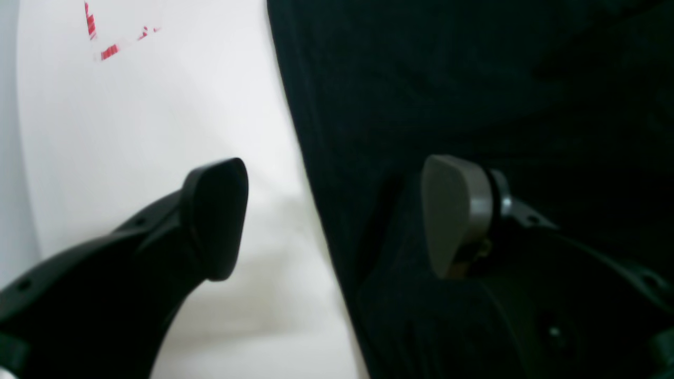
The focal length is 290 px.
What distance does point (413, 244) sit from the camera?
0.180 metres

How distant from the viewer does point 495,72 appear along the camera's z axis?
0.160 m

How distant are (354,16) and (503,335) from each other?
0.214 meters

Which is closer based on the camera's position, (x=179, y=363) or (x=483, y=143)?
(x=483, y=143)

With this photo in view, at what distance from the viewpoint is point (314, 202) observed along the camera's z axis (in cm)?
20.3

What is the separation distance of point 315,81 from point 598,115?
164 mm

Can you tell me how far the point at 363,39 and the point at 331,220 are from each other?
0.396ft

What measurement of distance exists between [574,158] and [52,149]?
48.3 centimetres

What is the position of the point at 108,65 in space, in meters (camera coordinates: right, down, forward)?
(-0.231, -0.126, 0.278)

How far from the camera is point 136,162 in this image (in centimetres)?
26.9

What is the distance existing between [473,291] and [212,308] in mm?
206

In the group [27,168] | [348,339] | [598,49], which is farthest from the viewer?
[27,168]

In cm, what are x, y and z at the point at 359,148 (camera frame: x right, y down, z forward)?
(1.1, -2.9, 18.9)

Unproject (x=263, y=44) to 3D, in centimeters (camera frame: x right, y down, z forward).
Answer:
(-5.9, -11.0, 21.1)

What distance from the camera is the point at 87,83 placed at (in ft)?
0.956

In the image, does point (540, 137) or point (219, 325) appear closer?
point (540, 137)

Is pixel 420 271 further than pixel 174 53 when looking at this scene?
No

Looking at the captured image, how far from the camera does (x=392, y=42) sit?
0.177m

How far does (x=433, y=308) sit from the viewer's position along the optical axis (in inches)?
6.92

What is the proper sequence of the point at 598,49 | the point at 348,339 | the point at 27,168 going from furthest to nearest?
the point at 27,168
the point at 348,339
the point at 598,49

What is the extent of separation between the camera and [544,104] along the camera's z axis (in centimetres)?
15.4

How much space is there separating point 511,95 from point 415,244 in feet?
0.333

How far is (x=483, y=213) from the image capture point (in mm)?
70
